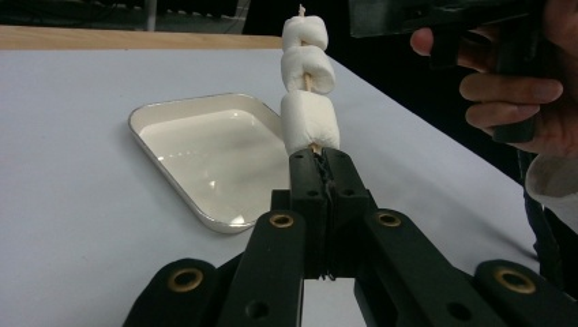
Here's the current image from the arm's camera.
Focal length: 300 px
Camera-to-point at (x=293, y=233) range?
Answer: 2.7 in, roughly.
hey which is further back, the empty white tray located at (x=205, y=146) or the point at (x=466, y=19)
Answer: The empty white tray located at (x=205, y=146) is further.
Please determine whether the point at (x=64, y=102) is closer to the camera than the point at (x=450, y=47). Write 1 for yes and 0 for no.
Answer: 0
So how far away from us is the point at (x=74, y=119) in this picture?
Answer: Its depth is about 9.8 in.
